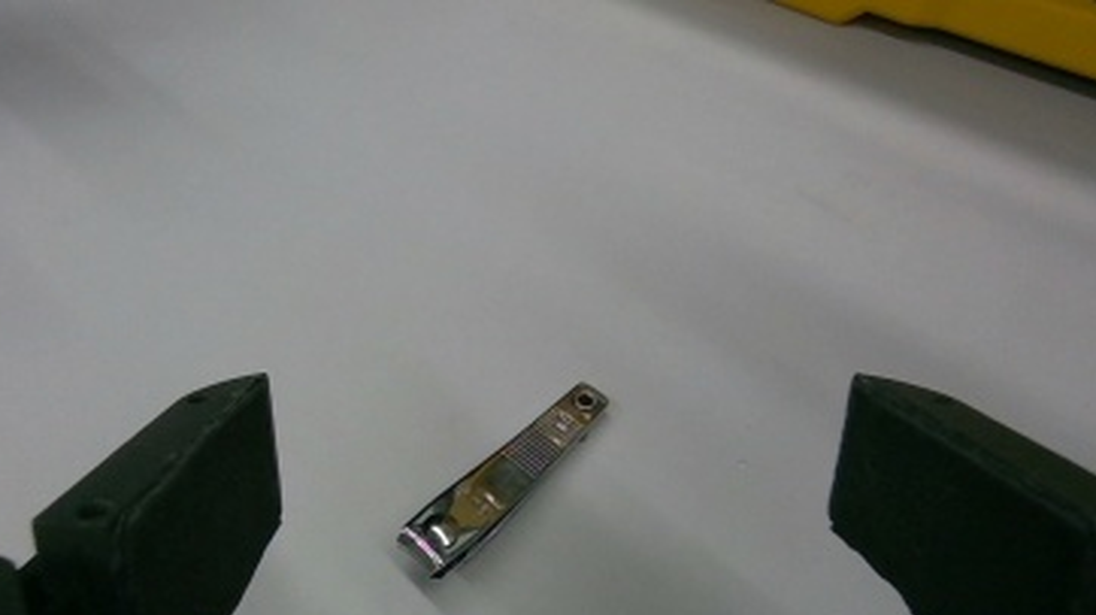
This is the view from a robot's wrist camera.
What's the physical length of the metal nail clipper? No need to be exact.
6 centimeters

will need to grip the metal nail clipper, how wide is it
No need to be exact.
1 centimeter

